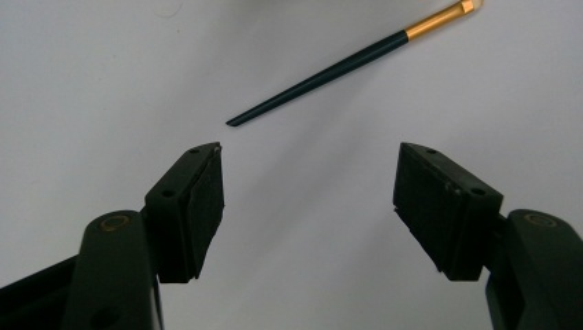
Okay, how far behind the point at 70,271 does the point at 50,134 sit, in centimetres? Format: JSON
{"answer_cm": 12.7}
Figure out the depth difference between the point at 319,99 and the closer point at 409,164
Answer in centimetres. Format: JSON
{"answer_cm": 7.3}
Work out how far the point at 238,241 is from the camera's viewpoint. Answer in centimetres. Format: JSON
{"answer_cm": 18.4}
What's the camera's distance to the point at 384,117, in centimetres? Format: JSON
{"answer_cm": 16.7}
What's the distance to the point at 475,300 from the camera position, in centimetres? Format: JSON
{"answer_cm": 17.4}
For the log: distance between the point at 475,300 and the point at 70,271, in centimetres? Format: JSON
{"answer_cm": 20.0}
